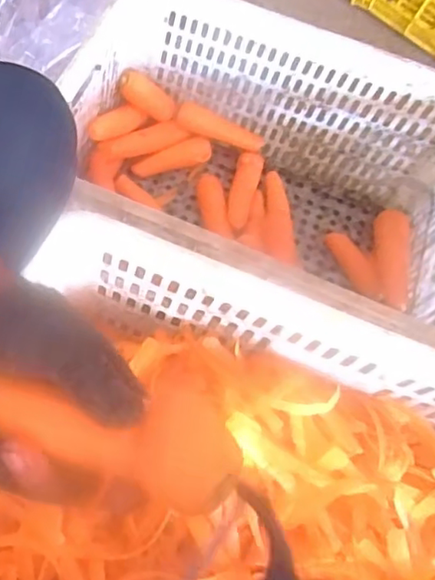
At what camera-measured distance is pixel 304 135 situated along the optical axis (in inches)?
36.61

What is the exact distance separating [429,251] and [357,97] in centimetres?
23.0

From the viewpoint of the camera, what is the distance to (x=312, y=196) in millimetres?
1004

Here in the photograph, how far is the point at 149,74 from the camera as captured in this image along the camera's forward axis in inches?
35.34

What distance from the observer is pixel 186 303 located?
2.080ft

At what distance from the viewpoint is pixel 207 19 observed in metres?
0.793

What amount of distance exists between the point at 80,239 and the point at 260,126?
0.463 m

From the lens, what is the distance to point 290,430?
2.072 feet

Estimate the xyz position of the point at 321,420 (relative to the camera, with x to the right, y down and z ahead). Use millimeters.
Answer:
(93, 119, 635)

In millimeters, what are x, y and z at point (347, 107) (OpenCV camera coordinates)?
(173, -258, 858)

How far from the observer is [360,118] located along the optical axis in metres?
0.869

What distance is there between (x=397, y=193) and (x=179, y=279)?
52.3 centimetres

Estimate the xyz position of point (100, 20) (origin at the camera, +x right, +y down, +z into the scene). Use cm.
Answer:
(-14.7, -34.2, 71.4)

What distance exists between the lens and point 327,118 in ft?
2.905

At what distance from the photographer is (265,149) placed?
98.1 cm

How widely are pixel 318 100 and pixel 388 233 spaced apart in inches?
9.67

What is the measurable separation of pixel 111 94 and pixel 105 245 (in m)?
0.381
